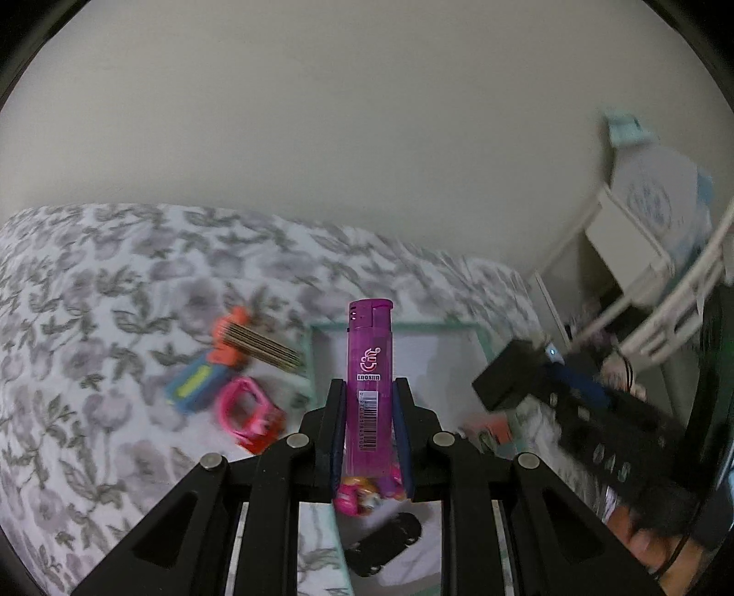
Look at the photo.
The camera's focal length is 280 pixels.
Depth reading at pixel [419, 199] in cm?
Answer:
43.2 cm or so.
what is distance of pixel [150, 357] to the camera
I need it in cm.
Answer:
I'd say 23.0 cm.
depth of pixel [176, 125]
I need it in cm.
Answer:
Maybe 28.1 cm.
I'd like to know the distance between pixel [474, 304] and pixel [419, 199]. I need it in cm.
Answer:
Looks like 19.4 cm.
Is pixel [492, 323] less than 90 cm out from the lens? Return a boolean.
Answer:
True
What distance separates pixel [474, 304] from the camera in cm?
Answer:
Its depth is about 42.7 cm.
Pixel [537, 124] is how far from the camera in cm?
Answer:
Approximately 31.6 cm.
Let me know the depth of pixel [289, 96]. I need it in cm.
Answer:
Somewhere near 29.0 cm.
